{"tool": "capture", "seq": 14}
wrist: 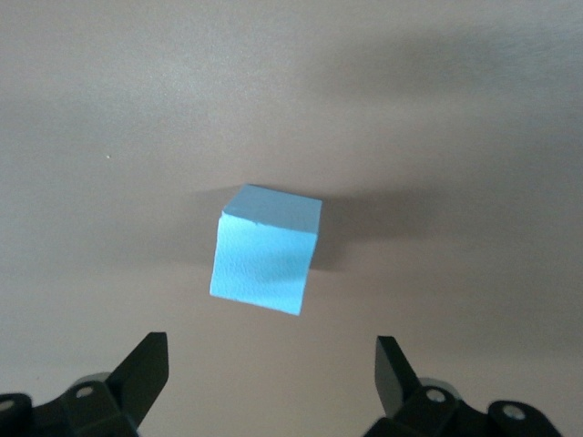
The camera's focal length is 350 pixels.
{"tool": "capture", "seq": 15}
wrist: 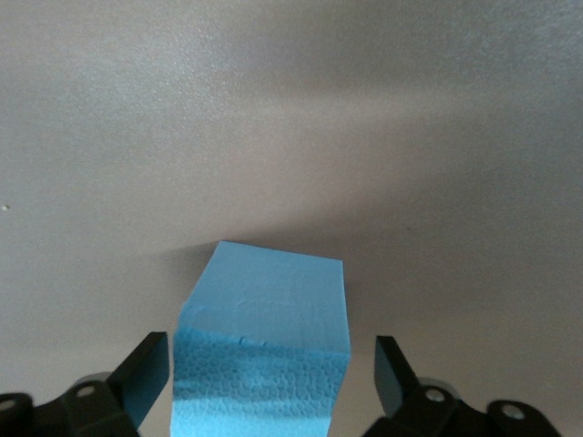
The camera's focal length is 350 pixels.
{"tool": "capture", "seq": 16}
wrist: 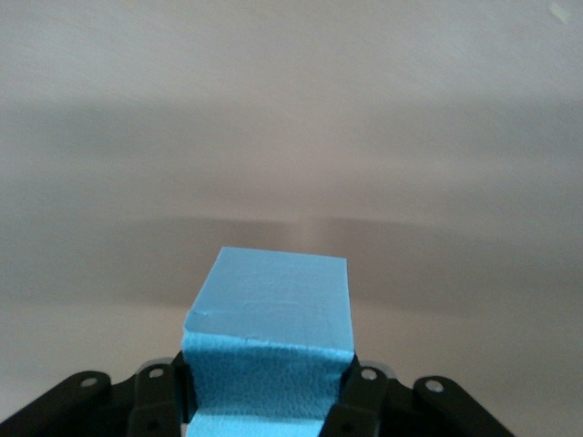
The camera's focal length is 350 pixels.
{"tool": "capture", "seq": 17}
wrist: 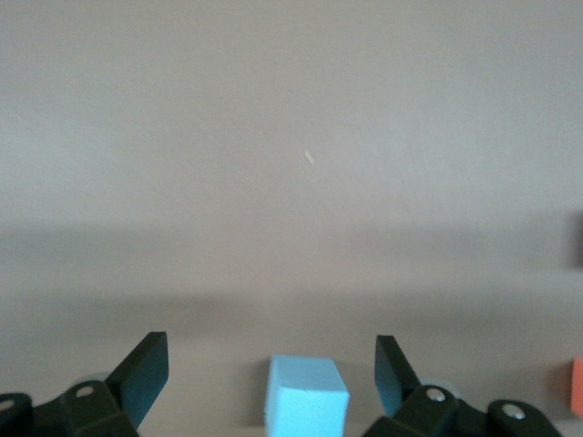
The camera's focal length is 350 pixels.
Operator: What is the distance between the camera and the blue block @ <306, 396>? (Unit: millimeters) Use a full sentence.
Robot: Measured from the camera, the blue block @ <306, 396> is 263 mm away.
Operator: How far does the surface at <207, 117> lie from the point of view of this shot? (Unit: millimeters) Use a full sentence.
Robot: Looking through the camera, the surface at <207, 117> is about 310 mm away.
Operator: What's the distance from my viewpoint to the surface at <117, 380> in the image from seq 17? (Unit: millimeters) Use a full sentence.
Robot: The range from the camera to the surface at <117, 380> in the image from seq 17 is 115 mm.
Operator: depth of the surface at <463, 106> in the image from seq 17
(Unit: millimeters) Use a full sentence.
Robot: The distance from the camera to the surface at <463, 106> in the image from seq 17 comes out to 340 mm.
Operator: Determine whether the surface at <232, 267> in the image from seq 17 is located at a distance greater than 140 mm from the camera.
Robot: yes
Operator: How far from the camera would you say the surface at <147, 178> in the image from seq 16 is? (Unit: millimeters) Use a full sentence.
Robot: Seen from the camera, the surface at <147, 178> in the image from seq 16 lies at a depth of 228 mm.
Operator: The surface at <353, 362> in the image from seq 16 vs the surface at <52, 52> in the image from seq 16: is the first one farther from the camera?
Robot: no
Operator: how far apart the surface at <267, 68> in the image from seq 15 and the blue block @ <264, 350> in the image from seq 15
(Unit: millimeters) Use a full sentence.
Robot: A straight line from the surface at <267, 68> in the image from seq 15 to the blue block @ <264, 350> in the image from seq 15 would be 98 mm long.
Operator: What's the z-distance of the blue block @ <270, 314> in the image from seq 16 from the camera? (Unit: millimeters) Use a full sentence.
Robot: From where the picture was taken, the blue block @ <270, 314> in the image from seq 16 is about 129 mm away.
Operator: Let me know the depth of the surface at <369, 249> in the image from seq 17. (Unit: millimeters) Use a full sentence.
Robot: The photo places the surface at <369, 249> in the image from seq 17 at a depth of 337 mm.
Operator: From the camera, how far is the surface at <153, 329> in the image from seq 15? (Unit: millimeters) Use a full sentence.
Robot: The camera sees the surface at <153, 329> in the image from seq 15 at a depth of 181 mm.
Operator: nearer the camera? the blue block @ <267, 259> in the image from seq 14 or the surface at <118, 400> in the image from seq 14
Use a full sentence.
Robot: Looking at the blue block @ <267, 259> in the image from seq 14 and the surface at <118, 400> in the image from seq 14, what sits nearer the lens is the surface at <118, 400> in the image from seq 14.
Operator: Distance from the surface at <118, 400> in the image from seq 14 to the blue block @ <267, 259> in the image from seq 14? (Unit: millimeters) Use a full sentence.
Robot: Measured in 3D, the distance from the blue block @ <267, 259> in the image from seq 14 to the surface at <118, 400> in the image from seq 14 is 115 mm.
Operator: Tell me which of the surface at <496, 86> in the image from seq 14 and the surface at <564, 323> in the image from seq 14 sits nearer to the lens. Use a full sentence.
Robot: Comparing how far the surface at <496, 86> in the image from seq 14 and the surface at <564, 323> in the image from seq 14 are from the camera, the nearer is the surface at <496, 86> in the image from seq 14.
